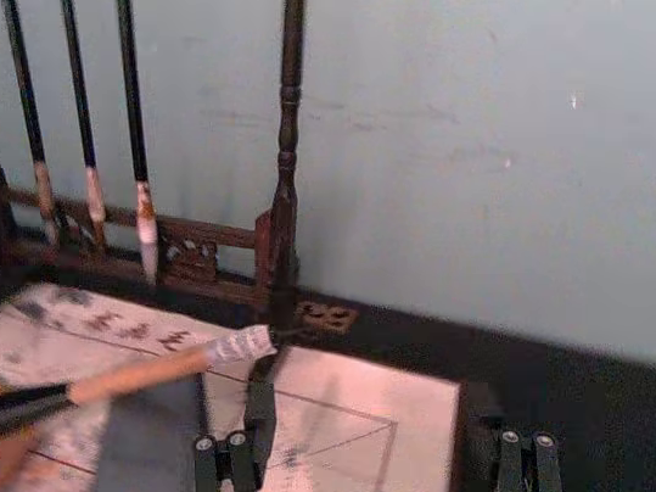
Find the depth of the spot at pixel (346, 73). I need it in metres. 0.385 metres.
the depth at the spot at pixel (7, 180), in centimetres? 53.8 centimetres.
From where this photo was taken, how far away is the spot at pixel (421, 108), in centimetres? 37.8 centimetres.
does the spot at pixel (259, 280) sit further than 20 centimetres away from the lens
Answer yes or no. Yes.
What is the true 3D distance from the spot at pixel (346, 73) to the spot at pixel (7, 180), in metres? 0.402 metres.
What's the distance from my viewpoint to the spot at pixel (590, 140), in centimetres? 35.0 centimetres.
